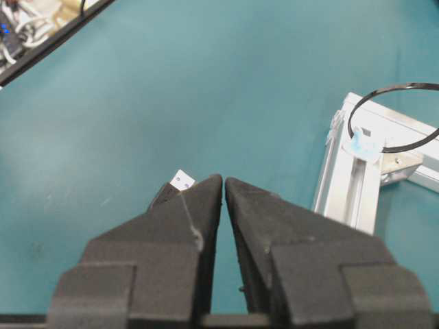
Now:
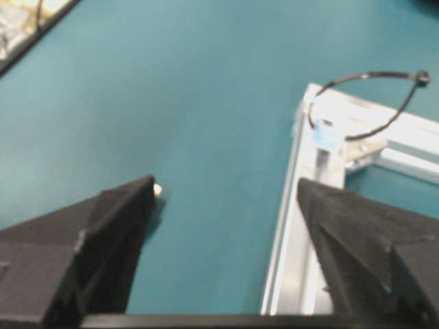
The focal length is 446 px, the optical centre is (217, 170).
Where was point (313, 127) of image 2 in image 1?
[352, 136]
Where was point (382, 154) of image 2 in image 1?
[418, 170]
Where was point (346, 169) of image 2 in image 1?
[380, 181]
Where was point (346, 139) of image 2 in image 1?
[383, 151]
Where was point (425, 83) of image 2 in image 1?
out of view
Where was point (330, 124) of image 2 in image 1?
[369, 134]
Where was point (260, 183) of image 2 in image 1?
[292, 187]
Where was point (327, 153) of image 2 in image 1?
[364, 163]
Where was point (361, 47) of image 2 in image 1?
[399, 61]
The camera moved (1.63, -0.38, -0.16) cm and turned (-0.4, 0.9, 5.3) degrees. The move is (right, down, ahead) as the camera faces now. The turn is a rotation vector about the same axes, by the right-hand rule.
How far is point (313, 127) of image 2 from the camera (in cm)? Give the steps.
Match in image 1: (352, 136)
Lens distortion: small
With the camera's turn undone = (352, 136) rotated by (0.4, -0.9, -5.3) degrees = (341, 121)
Disparity in x = 341 − 313 = 28 px
Pixels from centre = 341 − 217 = 124 px
Depth = (focal length × move right − pixels from centre × move ahead) / disparity = (446 × 1.63 − 124 × (-0.16)) / 28 = (726.98 − (-19.84)) / 28 = 746.82 / 28 = 26.7 cm
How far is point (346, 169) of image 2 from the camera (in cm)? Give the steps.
Match in image 1: (380, 181)
Lens distortion: small
With the camera's turn undone = (380, 181) rotated by (0.4, -0.9, -5.3) degrees = (372, 163)
Disparity in x = 372 − 346 = 26 px
Pixels from centre = 372 − 217 = 155 px
Depth = (focal length × move right − pixels from centre × move ahead) / disparity = (446 × 1.63 − 155 × (-0.16)) / 26 = (726.98 − (-24.8)) / 26 = 751.78 / 26 = 28.9 cm
